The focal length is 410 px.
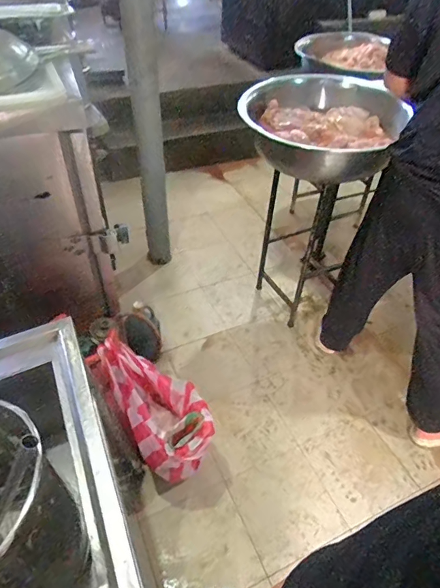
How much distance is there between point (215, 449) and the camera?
4.548 ft

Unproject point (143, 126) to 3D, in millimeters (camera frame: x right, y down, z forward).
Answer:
(-306, -668, 1620)

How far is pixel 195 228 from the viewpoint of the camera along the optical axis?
221.7cm

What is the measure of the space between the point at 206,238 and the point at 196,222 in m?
0.11

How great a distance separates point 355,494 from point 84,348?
966mm

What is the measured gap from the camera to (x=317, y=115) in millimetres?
1544

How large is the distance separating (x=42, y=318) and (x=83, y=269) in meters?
0.20

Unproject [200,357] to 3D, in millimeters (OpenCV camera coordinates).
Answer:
(-80, 259, 1666)

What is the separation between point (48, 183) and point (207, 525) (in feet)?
3.47

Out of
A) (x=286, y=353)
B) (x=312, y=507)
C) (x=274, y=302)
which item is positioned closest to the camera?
(x=312, y=507)

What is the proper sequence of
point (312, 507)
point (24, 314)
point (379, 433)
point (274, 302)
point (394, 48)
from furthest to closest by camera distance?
point (274, 302) → point (379, 433) → point (312, 507) → point (24, 314) → point (394, 48)

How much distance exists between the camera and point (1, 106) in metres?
0.78

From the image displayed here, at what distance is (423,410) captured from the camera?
4.660 feet

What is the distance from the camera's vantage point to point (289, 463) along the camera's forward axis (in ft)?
4.51

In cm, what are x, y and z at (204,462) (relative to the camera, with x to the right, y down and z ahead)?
(-5.1, 55.4, 133.8)

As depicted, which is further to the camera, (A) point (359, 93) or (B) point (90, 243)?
(A) point (359, 93)

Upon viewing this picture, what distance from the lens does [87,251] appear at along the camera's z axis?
1073 mm

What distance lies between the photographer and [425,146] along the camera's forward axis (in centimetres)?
95.7

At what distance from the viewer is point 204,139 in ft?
8.88

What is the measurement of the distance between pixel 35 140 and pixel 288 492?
1.23 metres

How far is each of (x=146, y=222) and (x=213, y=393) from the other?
2.962ft

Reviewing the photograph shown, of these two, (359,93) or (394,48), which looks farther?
(359,93)

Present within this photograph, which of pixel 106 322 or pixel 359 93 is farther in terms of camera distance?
pixel 359 93
